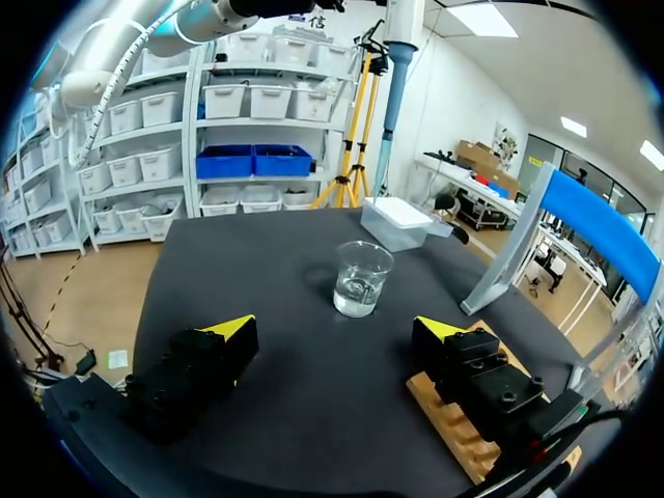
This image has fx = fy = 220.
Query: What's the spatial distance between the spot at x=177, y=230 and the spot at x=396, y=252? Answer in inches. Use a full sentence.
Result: The real-world distance between the spot at x=177, y=230 and the spot at x=396, y=252 is approximately 17.9 inches.
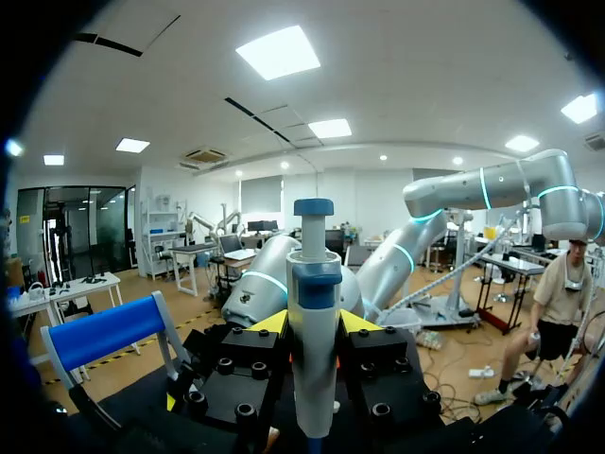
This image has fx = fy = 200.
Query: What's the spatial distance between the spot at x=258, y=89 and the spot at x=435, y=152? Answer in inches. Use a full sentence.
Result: The real-world distance between the spot at x=258, y=89 and the spot at x=435, y=152 is approximately 135.3 inches.
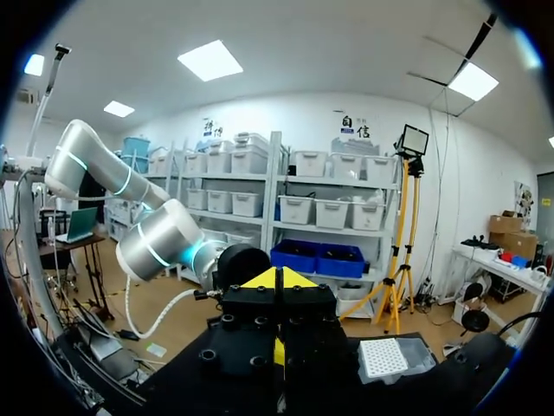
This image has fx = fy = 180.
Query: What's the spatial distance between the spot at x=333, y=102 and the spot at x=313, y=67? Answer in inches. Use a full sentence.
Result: The real-world distance between the spot at x=333, y=102 and the spot at x=313, y=67 is approximately 22.7 inches.
